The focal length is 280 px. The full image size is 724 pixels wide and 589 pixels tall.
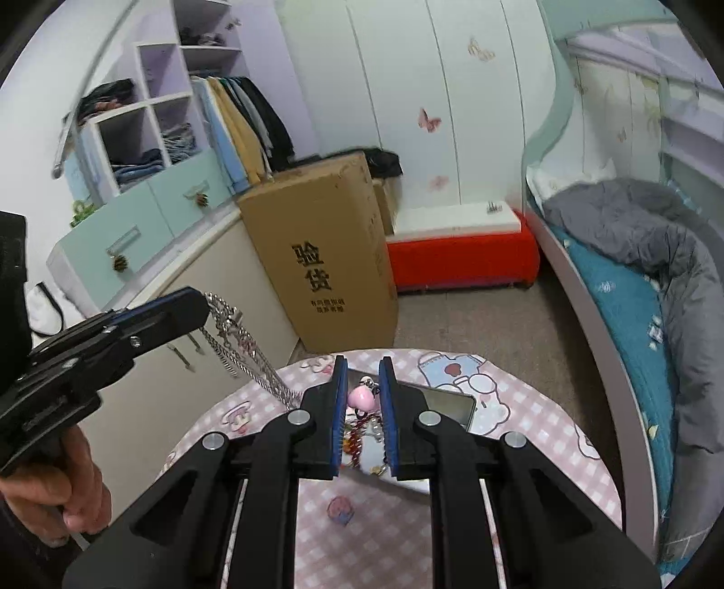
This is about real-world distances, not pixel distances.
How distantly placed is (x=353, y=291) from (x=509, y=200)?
1.065 metres

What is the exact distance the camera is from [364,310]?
1.153 meters

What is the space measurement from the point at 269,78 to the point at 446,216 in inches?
48.03

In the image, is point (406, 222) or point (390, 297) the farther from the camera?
point (406, 222)

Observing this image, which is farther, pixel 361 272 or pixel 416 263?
pixel 416 263

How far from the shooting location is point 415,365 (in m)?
0.337

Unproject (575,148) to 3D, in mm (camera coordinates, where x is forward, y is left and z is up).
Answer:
(1049, -1193, 817)

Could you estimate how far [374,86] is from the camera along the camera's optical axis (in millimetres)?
1138

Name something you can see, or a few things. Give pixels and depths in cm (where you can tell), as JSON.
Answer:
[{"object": "cabinet", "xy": [149, 218], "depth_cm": 67.5}, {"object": "red bench", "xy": [457, 254], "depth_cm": 128.4}, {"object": "tall cardboard box", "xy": [323, 267], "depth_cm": 104.5}, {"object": "chain", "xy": [244, 351]}, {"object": "pink heart charm", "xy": [360, 399], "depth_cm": 12.0}, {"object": "pink checked cloth", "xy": [380, 539]}]

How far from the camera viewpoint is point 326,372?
364 mm

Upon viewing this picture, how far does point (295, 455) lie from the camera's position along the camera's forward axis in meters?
0.066

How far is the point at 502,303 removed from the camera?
1324 mm

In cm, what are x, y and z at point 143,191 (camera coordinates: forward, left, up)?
(63.7, 69.1, 32.8)

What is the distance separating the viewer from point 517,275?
1.287m

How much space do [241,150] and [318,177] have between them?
474 mm

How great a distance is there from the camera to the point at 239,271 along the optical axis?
3.213 feet

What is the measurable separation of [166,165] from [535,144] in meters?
1.699

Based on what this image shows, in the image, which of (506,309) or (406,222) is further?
(406,222)
